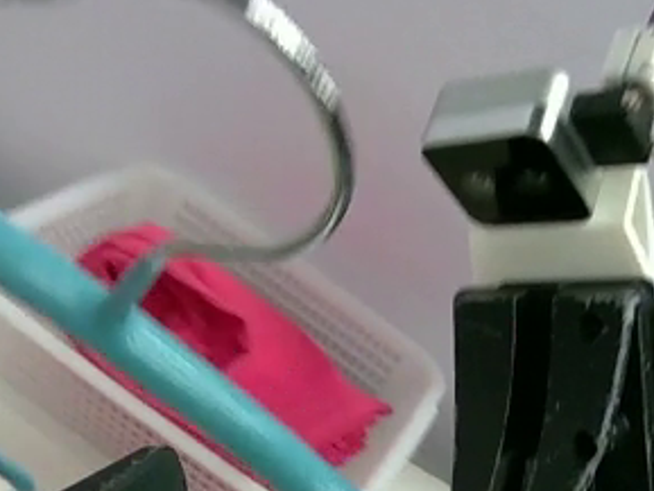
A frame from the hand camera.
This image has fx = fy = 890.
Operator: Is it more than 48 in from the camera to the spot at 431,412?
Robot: no
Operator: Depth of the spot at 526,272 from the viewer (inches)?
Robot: 10.3 in from the camera.
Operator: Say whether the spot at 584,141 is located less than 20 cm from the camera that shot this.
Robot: no
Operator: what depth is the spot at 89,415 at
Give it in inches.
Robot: 26.1 in from the camera.
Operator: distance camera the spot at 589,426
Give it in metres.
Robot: The camera is 0.220 m from the spot at 589,426.
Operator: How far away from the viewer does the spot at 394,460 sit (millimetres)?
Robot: 681 mm, roughly.
